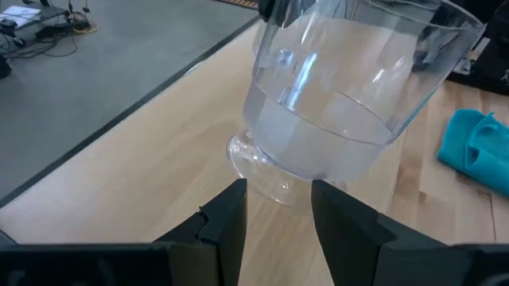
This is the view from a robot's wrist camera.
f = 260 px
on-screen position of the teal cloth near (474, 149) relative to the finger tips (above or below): above
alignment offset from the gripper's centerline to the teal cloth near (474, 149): right 30cm; down 8cm
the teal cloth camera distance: 37cm
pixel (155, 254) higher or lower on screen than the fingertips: lower
